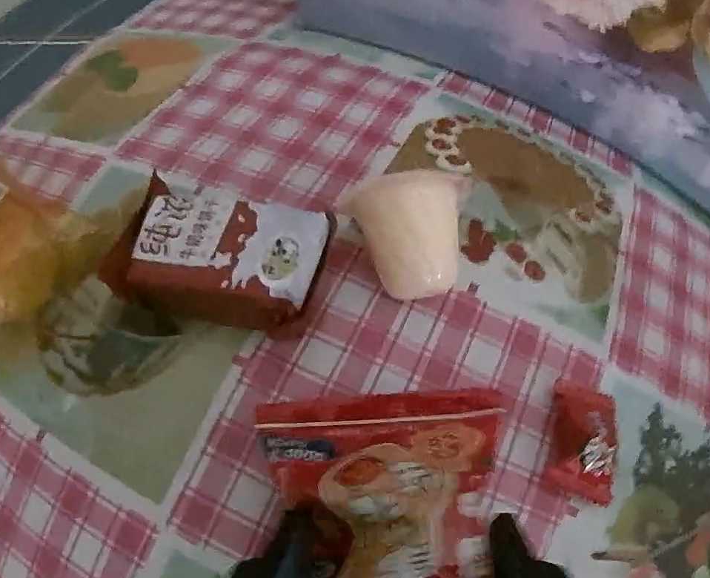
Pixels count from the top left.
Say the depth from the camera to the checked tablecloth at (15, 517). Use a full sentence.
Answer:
The distance between the lens and the checked tablecloth at (15, 517) is 4.7 inches.
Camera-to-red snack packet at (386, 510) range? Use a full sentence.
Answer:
The camera is separated from the red snack packet at (386, 510) by 3.9 inches.
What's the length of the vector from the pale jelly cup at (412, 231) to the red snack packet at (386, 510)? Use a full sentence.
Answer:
The direct distance between the pale jelly cup at (412, 231) and the red snack packet at (386, 510) works out to 3.5 inches.
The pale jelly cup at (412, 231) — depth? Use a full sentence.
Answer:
The pale jelly cup at (412, 231) is at a depth of 6.0 inches.
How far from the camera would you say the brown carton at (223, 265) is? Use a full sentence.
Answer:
In this image, the depth of the brown carton at (223, 265) is roughly 5.7 inches.
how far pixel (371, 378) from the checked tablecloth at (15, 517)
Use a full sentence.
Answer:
distance from pixel (371, 378) to the checked tablecloth at (15, 517) is roughly 5.8 inches
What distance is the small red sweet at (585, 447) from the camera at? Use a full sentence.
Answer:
By my estimate, the small red sweet at (585, 447) is 5.3 inches from the camera.
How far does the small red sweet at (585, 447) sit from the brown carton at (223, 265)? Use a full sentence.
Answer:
The estimated distance from the small red sweet at (585, 447) to the brown carton at (223, 265) is 5.4 inches.
